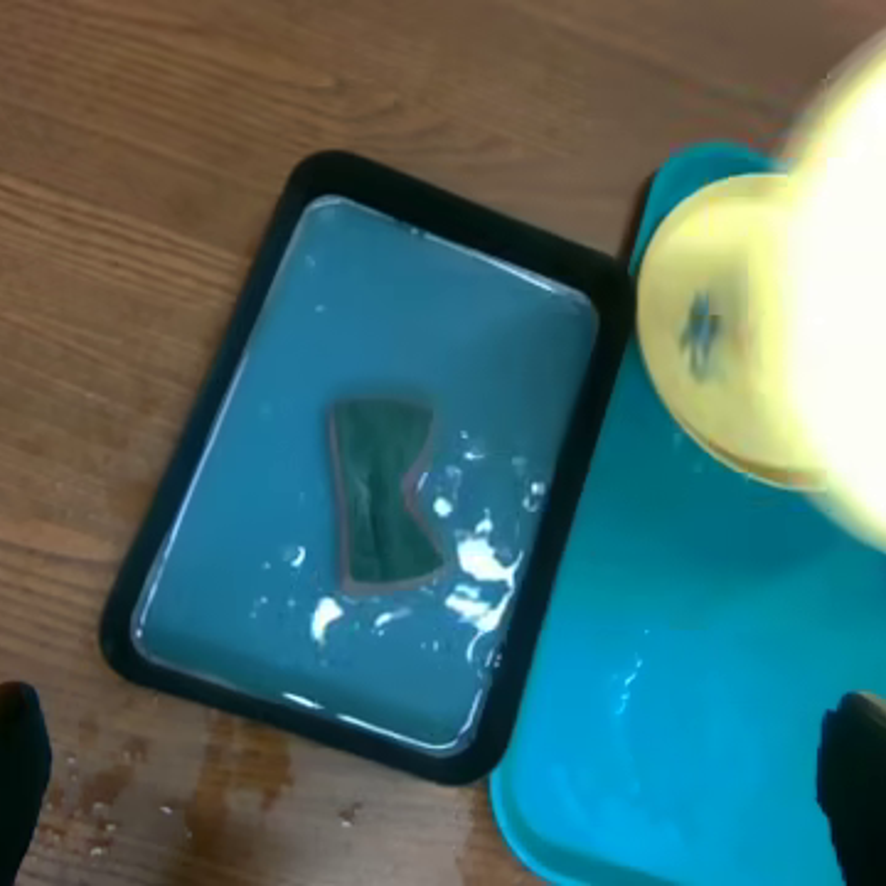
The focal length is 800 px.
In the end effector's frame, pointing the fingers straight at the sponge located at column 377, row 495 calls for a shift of 1 inch left and 5 inches down.
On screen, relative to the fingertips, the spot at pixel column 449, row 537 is higher.
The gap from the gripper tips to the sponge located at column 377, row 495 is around 12 inches.
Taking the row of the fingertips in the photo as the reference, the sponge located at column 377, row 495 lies above it.
